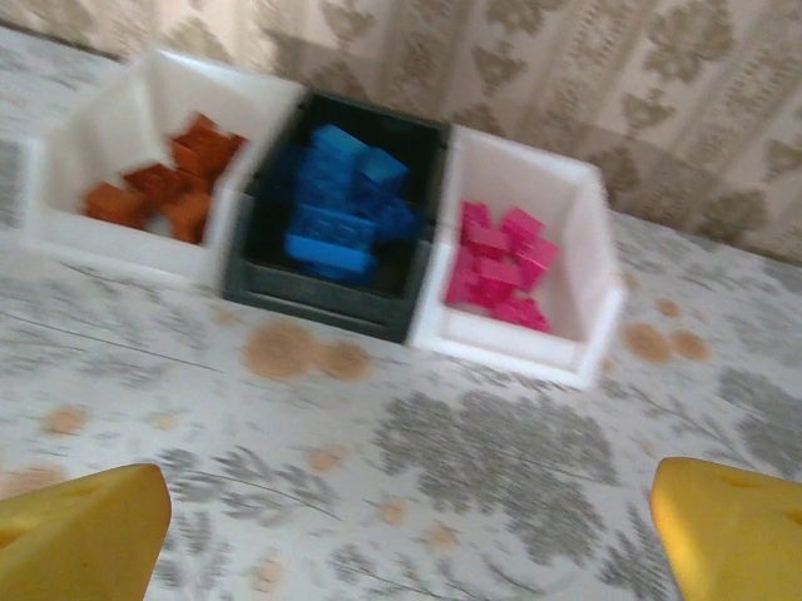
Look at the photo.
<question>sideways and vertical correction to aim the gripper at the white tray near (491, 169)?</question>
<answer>Adjust 2.8 inches right and 0.0 inches up.</answer>
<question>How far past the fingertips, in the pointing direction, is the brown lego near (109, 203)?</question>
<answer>9.7 inches ahead.</answer>
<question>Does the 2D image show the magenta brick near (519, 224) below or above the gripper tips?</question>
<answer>The magenta brick near (519, 224) appears above the gripper tips in the 2D image.</answer>
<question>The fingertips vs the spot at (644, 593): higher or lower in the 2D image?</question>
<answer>The fingertips are higher in the 2D image.</answer>
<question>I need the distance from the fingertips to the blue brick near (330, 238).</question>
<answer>9.3 inches in a straight line.</answer>
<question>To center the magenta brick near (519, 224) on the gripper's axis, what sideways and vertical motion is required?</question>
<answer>It's 3.7 inches right and 1.6 inches down.</answer>
